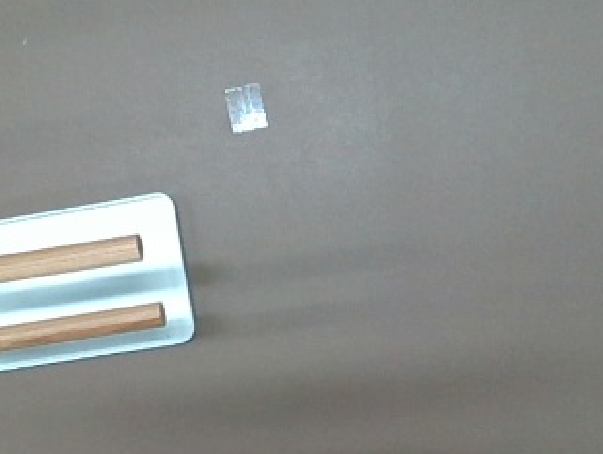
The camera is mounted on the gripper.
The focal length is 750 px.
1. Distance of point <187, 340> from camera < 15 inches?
No
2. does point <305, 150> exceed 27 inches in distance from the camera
No
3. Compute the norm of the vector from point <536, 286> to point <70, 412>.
13.3 inches
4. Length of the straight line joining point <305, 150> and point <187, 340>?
6.1 inches
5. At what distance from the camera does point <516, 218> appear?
20.6 inches
